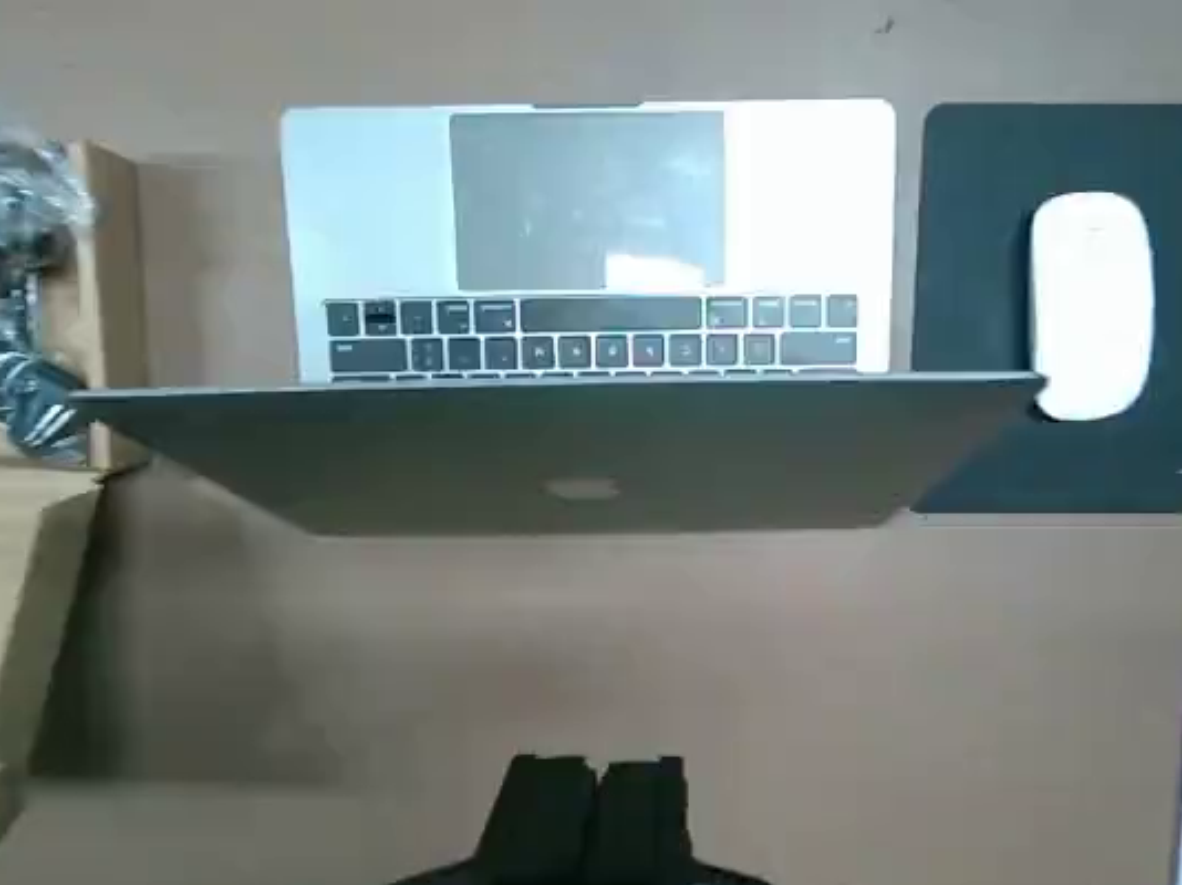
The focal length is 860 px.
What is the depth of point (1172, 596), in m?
0.47
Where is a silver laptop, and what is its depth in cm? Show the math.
Location: (483, 242)
Opposite edges: (290, 248), (890, 236)
Apparent size = sqrt((890 - 290)^2 + (248 - 236)^2) = 600 px
True size: about 30.5 cm
Depth = focal length * true size / apparent size = 860 * 30.5 / 600 = 43.7 cm
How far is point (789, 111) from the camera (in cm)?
42.3
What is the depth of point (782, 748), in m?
0.49
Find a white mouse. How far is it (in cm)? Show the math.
Location: (1094, 286)
Opposite edges: (1091, 193), (1091, 419)
Apparent size = 419 - 193 = 226 px
True size: about 11.1 cm
Depth = focal length * true size / apparent size = 860 * 11.1 / 226 = 42.2 cm
